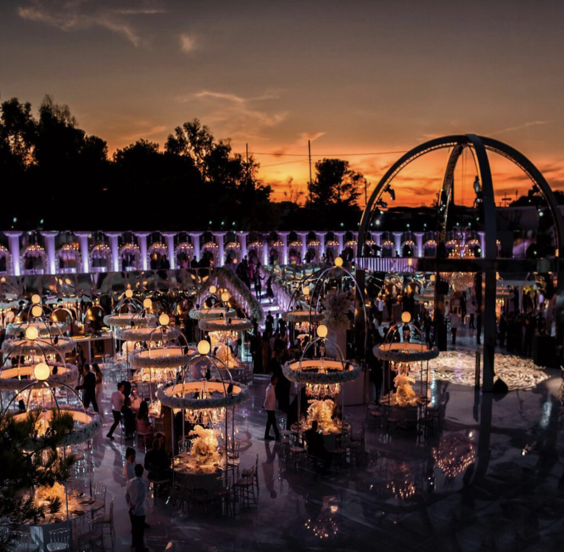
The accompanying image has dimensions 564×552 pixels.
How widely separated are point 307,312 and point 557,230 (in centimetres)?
737

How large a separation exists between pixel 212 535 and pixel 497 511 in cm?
414

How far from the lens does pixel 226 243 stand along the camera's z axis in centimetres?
2938

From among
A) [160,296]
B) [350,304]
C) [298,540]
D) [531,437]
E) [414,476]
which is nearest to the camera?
[298,540]

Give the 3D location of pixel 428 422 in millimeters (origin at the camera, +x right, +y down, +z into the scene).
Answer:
(3077, 3089, 12602)

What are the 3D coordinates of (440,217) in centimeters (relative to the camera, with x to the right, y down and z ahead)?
(595, -217, 2241)

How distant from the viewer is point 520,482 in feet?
32.1

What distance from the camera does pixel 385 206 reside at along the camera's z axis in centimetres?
1966

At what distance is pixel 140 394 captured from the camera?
49.5ft

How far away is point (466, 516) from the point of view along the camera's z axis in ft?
28.2

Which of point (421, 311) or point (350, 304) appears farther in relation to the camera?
point (421, 311)

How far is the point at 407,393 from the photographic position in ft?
42.3

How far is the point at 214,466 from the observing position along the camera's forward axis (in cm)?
933

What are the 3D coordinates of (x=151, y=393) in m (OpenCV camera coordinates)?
(-2.94, 2.66, 13.54)

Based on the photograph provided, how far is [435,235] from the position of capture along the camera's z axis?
37406 mm

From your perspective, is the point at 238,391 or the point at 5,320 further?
the point at 5,320

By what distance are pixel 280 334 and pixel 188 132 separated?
104 ft

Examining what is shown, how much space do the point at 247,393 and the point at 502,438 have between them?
18.5ft

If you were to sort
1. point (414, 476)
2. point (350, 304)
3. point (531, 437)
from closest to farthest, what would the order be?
point (414, 476) → point (531, 437) → point (350, 304)

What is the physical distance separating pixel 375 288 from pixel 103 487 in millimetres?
19456

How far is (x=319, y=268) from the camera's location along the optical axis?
29016 mm

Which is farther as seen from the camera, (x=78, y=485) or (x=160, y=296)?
(x=160, y=296)

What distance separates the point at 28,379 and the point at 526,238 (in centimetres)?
3219
